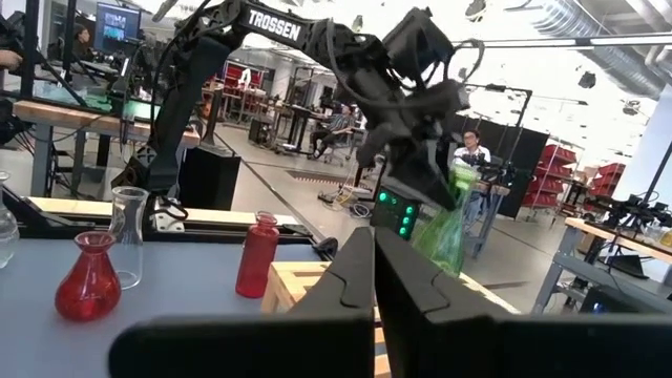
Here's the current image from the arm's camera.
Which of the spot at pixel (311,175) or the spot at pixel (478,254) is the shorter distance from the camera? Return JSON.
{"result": "spot at pixel (478,254)"}
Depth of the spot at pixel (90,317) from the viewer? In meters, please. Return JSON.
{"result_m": 0.42}
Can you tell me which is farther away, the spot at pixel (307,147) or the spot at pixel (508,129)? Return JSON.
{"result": "spot at pixel (307,147)"}
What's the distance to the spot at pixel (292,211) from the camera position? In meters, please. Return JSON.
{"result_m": 3.65}
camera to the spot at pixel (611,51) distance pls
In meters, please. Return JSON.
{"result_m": 4.18}
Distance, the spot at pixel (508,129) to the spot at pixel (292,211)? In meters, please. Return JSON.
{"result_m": 2.94}
